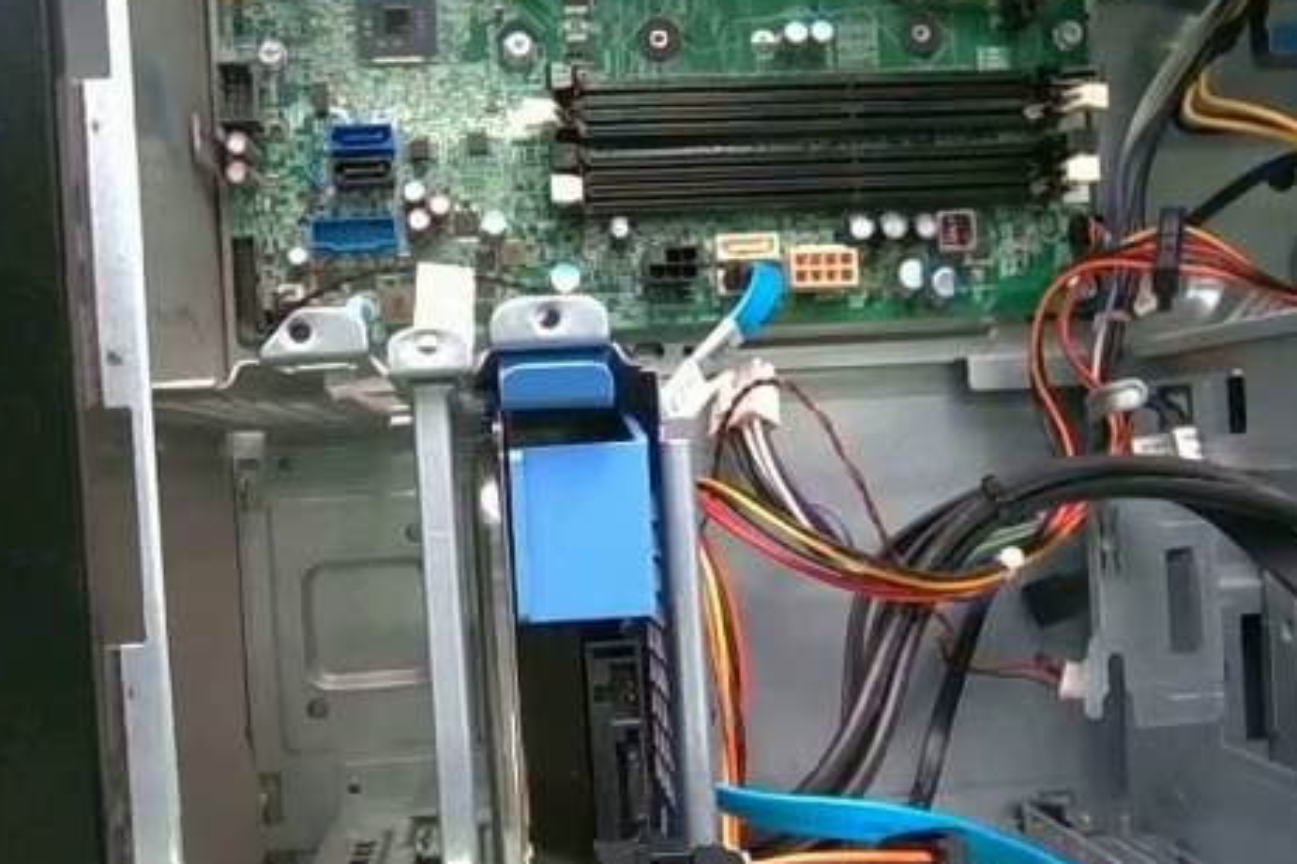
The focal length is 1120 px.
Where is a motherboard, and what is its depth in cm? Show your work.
Pixel: (566, 35)
Endpoints: (217, 62), (1084, 50)
Size in pixels = √((1084 - 217)² + (62 - 50)²) = 867 px
Physical size ≈ 24.4 cm
Distance = focal length · physical size / size in pixels = 1120 · 24.4 / 867 = 31.5 cm
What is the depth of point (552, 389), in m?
0.163
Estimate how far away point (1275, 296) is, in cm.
28.2
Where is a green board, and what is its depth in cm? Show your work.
Pixel: (465, 105)
Endpoints: (225, 60), (1083, 54)
Size in pixels = √((1083 - 225)² + (60 - 54)²) = 858 px
Physical size ≈ 24.3 cm
Distance = focal length · physical size / size in pixels = 1120 · 24.3 / 858 = 31.7 cm
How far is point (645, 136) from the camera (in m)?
0.305
